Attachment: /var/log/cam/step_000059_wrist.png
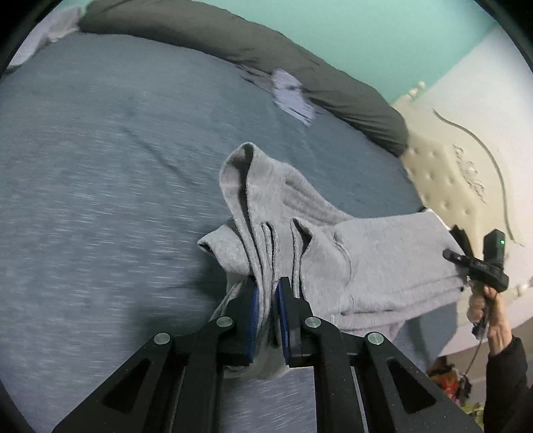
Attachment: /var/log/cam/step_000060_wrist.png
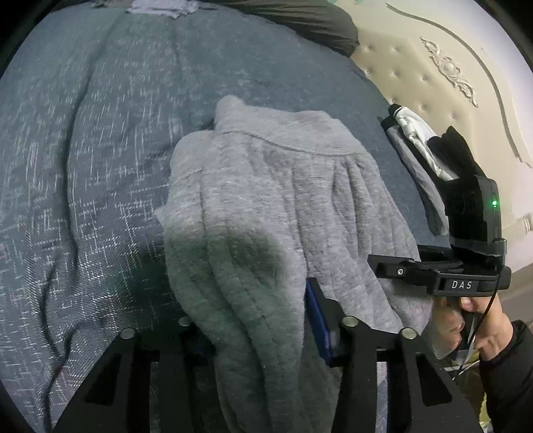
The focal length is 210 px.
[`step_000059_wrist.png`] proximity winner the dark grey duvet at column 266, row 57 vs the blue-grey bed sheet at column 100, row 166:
The blue-grey bed sheet
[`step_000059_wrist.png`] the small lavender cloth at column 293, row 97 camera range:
61 centimetres
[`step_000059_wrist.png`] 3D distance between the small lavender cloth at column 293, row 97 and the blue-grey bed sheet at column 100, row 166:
65 centimetres
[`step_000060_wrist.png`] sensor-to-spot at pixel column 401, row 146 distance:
44 centimetres
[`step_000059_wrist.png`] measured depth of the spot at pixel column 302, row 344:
7 centimetres
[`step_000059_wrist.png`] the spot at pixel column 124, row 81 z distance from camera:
28 centimetres
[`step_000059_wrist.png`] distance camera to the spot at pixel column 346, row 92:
73 centimetres
